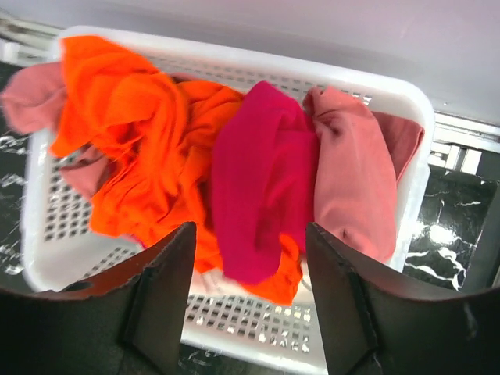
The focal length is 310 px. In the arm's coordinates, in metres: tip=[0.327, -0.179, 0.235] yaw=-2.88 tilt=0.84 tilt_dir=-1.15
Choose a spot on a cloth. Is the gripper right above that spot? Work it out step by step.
Cloth: pixel (264, 164)
Spot straight below the gripper: (268, 212)
Gap right in the image ≈ -0.002 m
Gap up in the image ≈ 0.035 m
Image right, in the arm's axes = (cos(yaw), sin(yaw)) = (cos(-2.88), sin(-2.88)) = (-0.966, -0.259)
Image up, in the arm's axes = (-sin(yaw), cos(yaw)) = (0.259, -0.966)
Move = gap right · image right + gap up · image up = -0.002 · (-0.966, -0.259) + 0.035 · (0.259, -0.966) = (0.011, -0.033) m
New position = tip + move = (0.327, -0.179) + (0.011, -0.033) = (0.338, -0.212) m
Distance to move = √(0.011² + (-0.033)²) = 0.035 m
Lined up (within 0.02 m)? 0.035 ≥ 0.02, so no
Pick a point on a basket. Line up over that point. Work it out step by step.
Basket: pixel (266, 333)
Spot straight below the gripper: (268, 212)
Gap right in the image ≈ -0.012 m
Gap up in the image ≈ -0.125 m
Image right, in the arm's axes = (cos(yaw), sin(yaw)) = (cos(-2.88), sin(-2.88)) = (-0.966, -0.259)
Image up, in the arm's axes = (-sin(yaw), cos(yaw)) = (0.259, -0.966)
Move = gap right · image right + gap up · image up = -0.012 · (-0.966, -0.259) + (-0.125) · (0.259, -0.966) = (-0.021, 0.124) m
New position = tip + move = (0.327, -0.179) + (-0.021, 0.124) = (0.306, -0.055) m
Distance to move = √((-0.021)² + 0.124²) = 0.126 m
Lined up before moving (within 0.02 m)? 0.126 ≥ 0.02, so no
